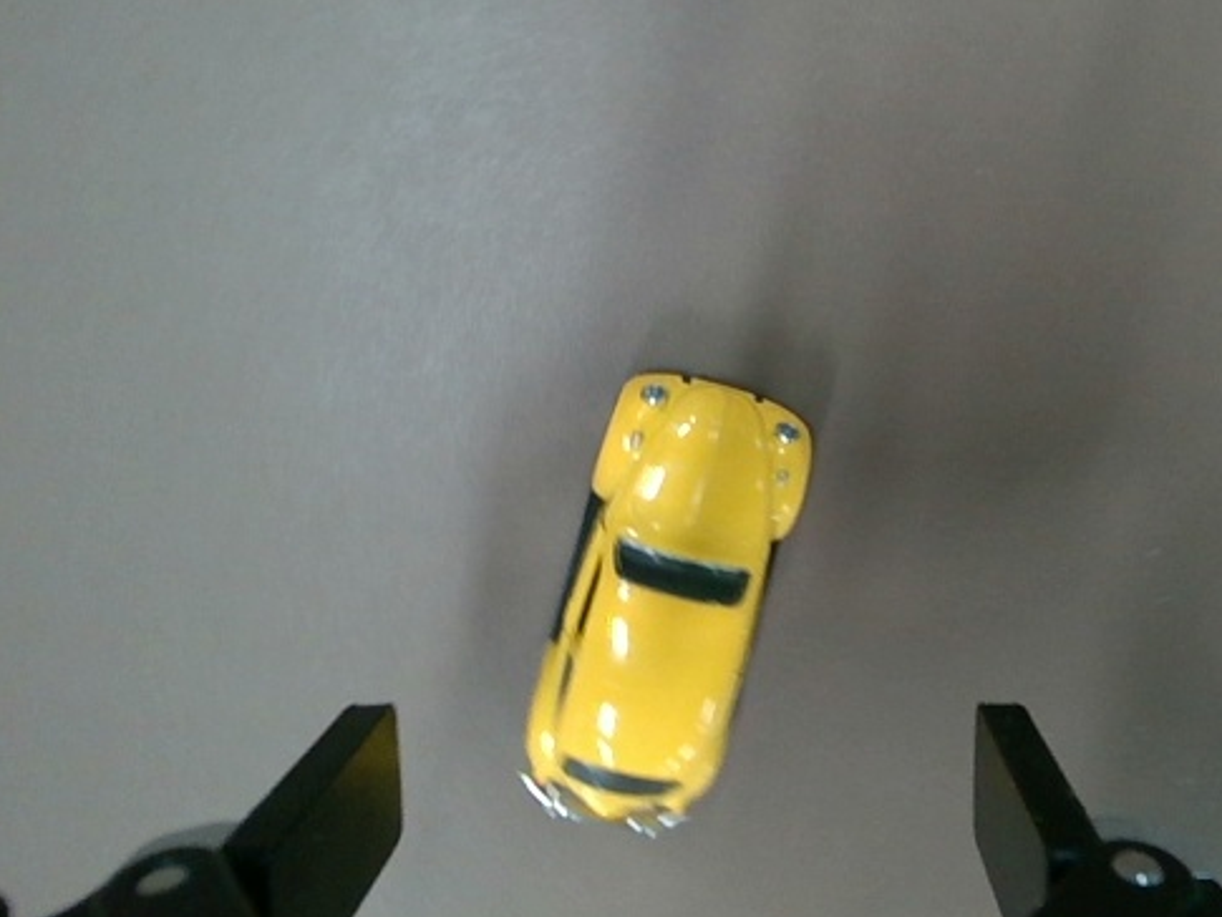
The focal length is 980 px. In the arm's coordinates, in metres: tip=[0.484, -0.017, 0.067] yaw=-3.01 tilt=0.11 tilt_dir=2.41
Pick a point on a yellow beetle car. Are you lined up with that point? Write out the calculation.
Yellow beetle car: pixel (701, 474)
Spot straight below the gripper: (687, 617)
Offset right in the picture ≈ 0.005 m
Offset up in the picture ≈ 0.028 m
Picture right, in the arm's axes = (cos(yaw), sin(yaw)) = (cos(-3.01), sin(-3.01)) = (-0.991, -0.131)
Picture up, in the arm's axes = (-sin(yaw), cos(yaw)) = (0.131, -0.991)
Move = offset right × picture right + offset up × picture up = 0.005 × (-0.991, -0.131) + 0.028 × (0.131, -0.991) = (-0.001, -0.028) m
Target = tip + move = (0.484, -0.017) + (-0.001, -0.028) = (0.483, -0.045) m
Length of the move = √((-0.001)² + (-0.028)²) = 0.028 m
Lined up (within 0.02 m)? 0.028 ≥ 0.02, so no
